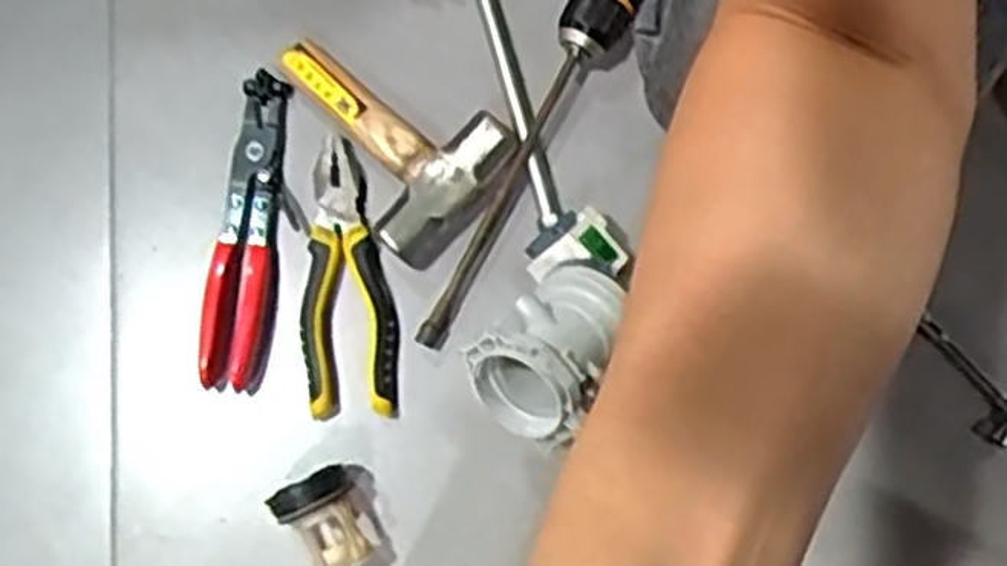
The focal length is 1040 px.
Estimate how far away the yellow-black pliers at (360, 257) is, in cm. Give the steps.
Edge pixels: (335, 132), (335, 416)
Physical span parallel to the image plane ≈ 19.4 cm
Apparent span = 416 - 132 = 284 px
Distance from the camera = focal length · physical span / apparent span = 1040 · 19.4 / 284 = 71.0 cm
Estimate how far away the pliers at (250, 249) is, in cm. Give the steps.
Edge pixels: (263, 68), (223, 388)
Physical span parallel to the image plane ≈ 22.3 cm
Apparent span = √((263 - 223)² + (388 - 68)²) = 322 px
Distance from the camera = focal length · physical span / apparent span = 1040 · 22.3 / 322 = 72.0 cm
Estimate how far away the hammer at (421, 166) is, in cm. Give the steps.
Edge pixels: (291, 44), (475, 219)
Physical span parallel to the image plane ≈ 17.6 cm
Apparent span = √((475 - 291)² + (219 - 44)²) = 254 px
Distance from the camera = focal length · physical span / apparent span = 1040 · 17.6 / 254 = 72.1 cm
